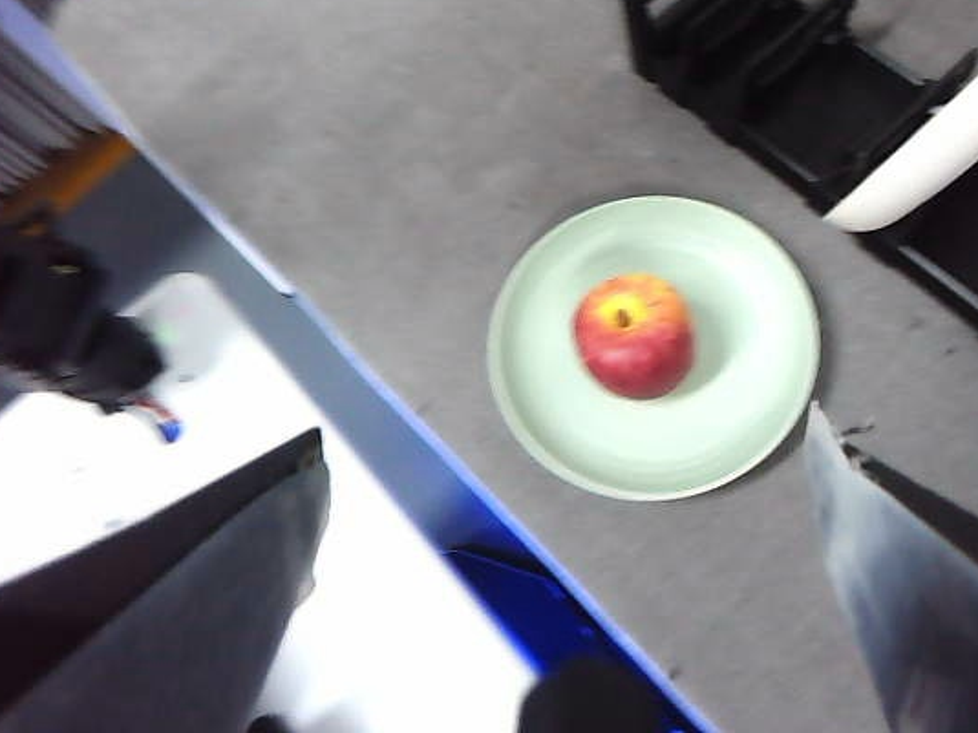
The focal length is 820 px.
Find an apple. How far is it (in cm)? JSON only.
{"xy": [635, 329], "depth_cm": 46.4}
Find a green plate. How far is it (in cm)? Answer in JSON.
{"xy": [679, 445], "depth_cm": 49.5}
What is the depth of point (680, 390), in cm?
51.1
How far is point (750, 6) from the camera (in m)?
0.58
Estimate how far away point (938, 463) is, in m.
0.47
